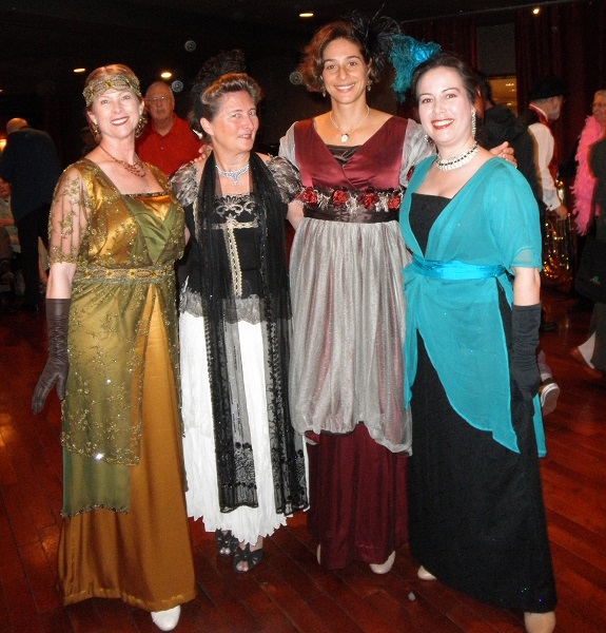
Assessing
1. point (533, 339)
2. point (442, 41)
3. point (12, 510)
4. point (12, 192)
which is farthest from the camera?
point (442, 41)

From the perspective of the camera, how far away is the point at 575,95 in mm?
7898

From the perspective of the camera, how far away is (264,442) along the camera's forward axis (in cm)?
243

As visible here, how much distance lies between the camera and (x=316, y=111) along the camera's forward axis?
36.6ft

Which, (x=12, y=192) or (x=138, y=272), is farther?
(x=12, y=192)

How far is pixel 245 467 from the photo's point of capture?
2400 mm

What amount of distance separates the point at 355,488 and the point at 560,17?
23.2 ft

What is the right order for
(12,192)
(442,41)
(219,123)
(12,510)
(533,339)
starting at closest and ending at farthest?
(533,339) → (219,123) → (12,510) → (12,192) → (442,41)

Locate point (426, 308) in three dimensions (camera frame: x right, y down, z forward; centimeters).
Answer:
(37, -2, 211)

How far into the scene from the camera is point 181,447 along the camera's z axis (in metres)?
2.31

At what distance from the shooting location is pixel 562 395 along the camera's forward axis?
4.25 meters

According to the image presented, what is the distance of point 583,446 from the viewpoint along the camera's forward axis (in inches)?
138

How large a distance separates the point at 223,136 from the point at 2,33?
25.6 ft

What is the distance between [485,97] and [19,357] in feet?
14.7

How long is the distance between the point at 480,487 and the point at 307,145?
1231mm

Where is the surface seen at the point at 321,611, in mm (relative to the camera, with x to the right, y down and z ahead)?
(63, 976, 2350)

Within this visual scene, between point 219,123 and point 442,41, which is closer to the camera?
point 219,123

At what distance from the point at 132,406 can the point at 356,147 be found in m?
1.09

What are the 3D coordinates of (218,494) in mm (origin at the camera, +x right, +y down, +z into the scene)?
(-290, 612, 2441)

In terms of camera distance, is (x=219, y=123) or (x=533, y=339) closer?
(x=533, y=339)

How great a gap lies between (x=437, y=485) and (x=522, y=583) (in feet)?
1.20

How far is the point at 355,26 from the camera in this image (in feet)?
7.56

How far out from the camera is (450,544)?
2.23 meters
